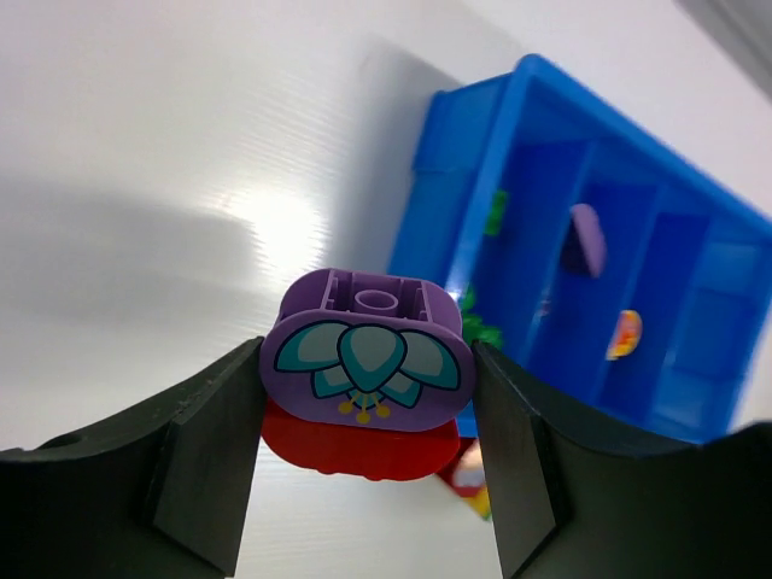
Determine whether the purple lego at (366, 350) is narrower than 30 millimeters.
no
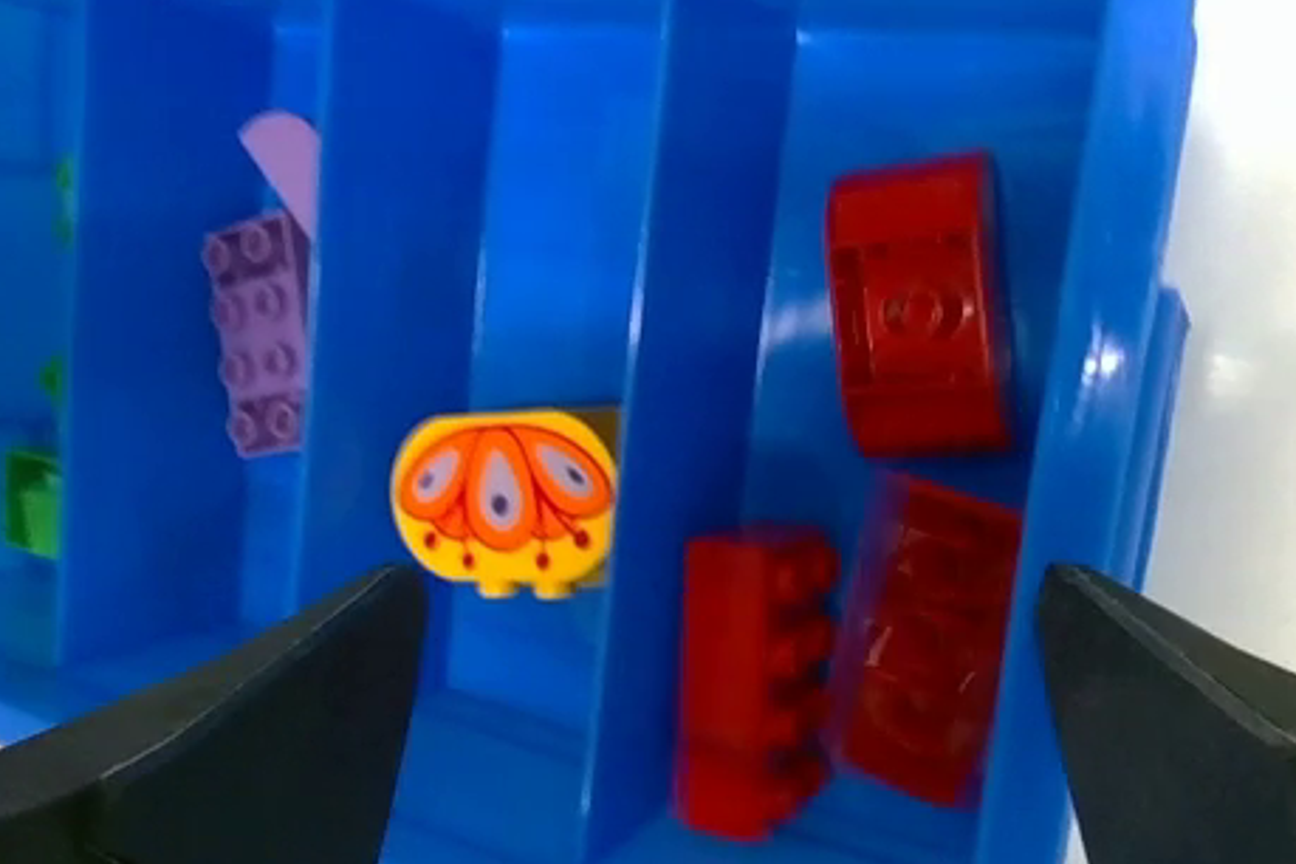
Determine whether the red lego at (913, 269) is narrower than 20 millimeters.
no
